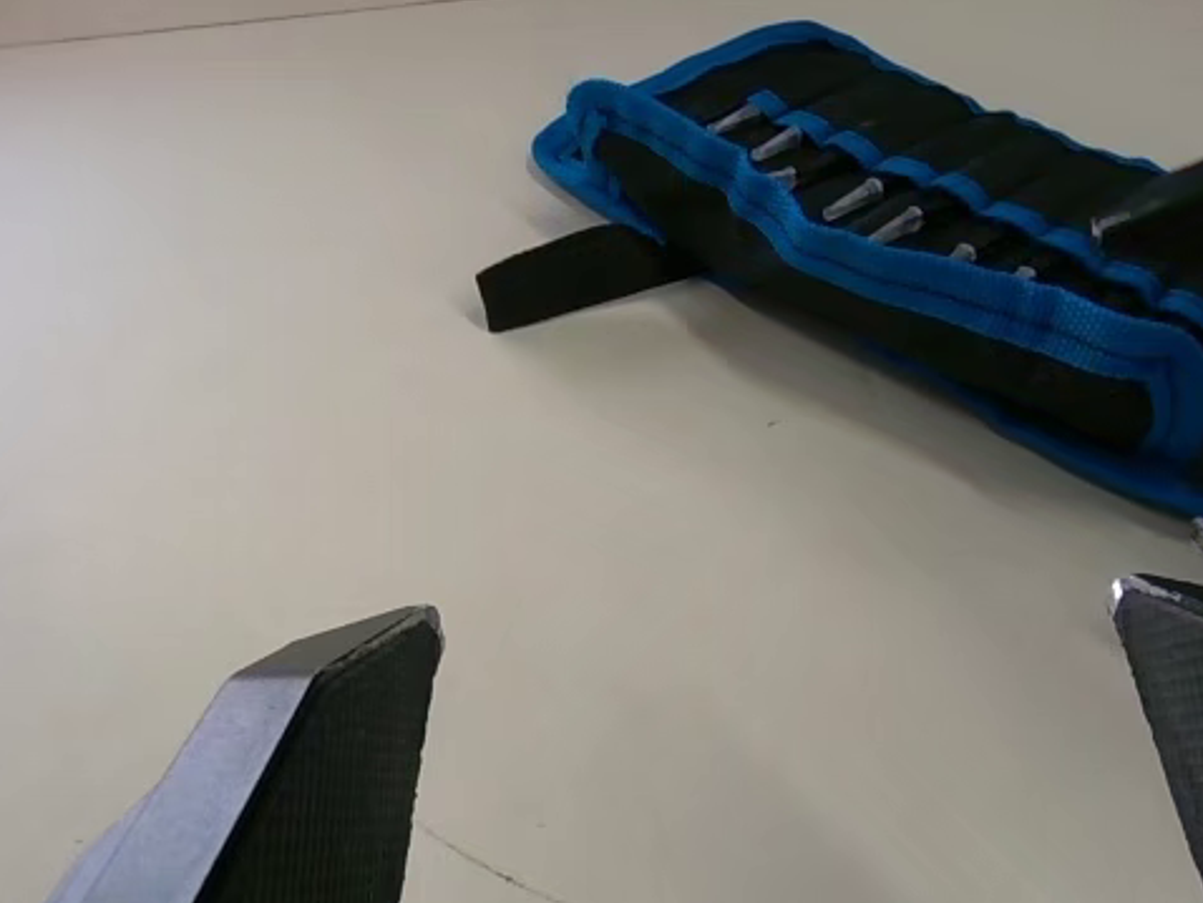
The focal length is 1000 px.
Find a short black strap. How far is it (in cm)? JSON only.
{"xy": [605, 262], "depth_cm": 23.4}
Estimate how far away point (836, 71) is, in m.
0.298
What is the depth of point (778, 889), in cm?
13.9
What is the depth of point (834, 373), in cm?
23.0
